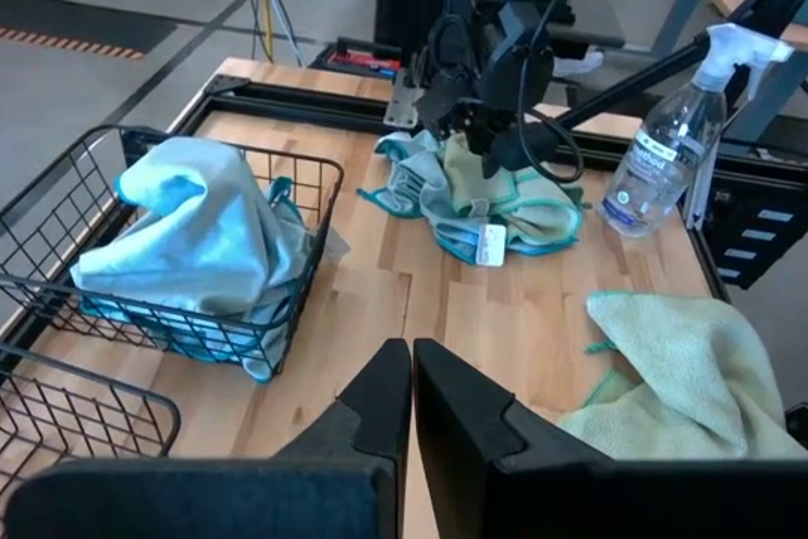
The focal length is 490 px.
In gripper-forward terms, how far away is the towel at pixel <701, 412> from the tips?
about 10.1 inches
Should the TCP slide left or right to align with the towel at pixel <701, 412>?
right
